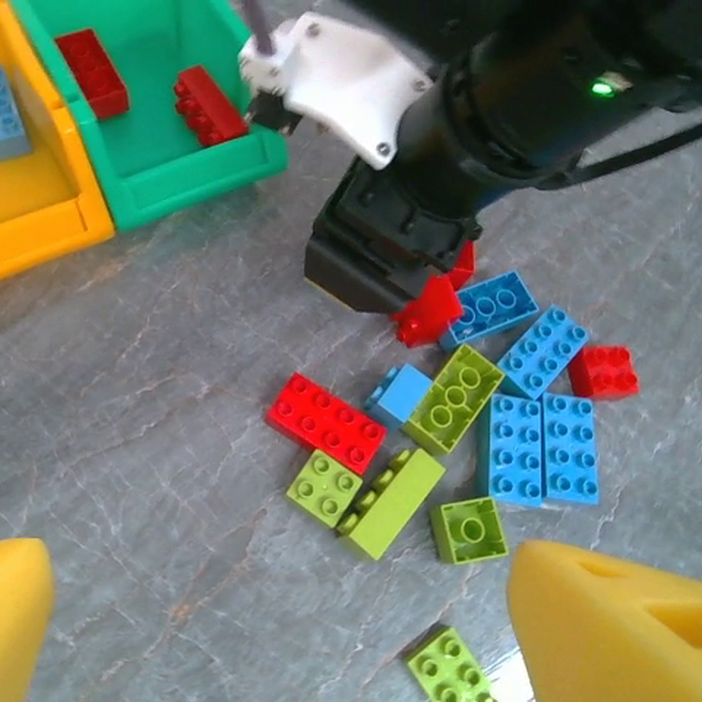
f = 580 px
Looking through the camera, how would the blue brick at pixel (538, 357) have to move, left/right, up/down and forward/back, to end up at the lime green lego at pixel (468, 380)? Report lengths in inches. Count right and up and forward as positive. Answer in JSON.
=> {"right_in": -2, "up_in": -1, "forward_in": 0}
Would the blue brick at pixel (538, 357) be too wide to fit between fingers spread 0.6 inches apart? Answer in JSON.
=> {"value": true}
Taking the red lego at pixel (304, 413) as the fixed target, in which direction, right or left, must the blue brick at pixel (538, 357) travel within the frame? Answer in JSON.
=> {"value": "left"}
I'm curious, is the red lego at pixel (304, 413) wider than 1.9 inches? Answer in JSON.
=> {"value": false}
